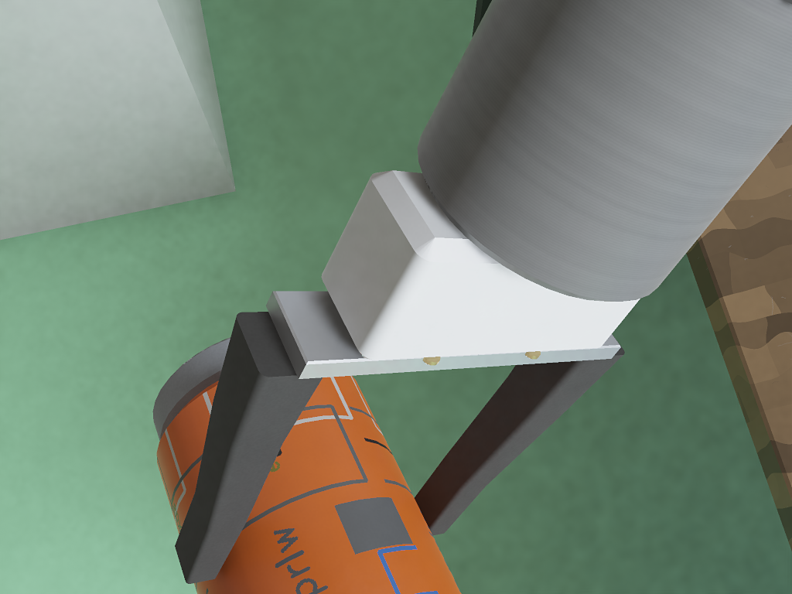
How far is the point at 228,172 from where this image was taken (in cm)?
147.8

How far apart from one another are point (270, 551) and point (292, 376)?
0.085 meters

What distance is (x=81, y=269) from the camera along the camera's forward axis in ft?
4.917

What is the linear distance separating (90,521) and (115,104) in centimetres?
63.2

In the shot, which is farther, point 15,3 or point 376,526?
point 15,3

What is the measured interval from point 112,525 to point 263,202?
579 millimetres

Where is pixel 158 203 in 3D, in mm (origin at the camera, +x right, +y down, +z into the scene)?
(-405, -160, 1515)

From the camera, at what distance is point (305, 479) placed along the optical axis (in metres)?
0.276

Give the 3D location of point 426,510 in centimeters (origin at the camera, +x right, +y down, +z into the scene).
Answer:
(1.1, 7.5, 31.4)

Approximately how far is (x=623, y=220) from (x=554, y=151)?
0.064 ft

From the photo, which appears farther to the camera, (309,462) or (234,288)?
(234,288)

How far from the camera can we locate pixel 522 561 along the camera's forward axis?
1.346m

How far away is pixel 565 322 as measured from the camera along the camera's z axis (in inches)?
8.94

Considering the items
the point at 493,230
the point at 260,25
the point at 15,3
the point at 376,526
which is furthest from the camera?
the point at 260,25

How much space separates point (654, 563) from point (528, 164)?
1.298 metres

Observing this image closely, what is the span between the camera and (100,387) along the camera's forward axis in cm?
143.5

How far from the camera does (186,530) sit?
0.856 feet

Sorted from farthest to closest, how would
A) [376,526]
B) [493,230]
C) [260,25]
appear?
[260,25], [376,526], [493,230]

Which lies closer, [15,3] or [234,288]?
[15,3]

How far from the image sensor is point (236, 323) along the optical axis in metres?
0.208

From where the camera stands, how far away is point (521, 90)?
170 millimetres

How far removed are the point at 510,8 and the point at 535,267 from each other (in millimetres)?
51

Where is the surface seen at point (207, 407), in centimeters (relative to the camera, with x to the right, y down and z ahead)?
(-6.3, 3.7, 29.6)
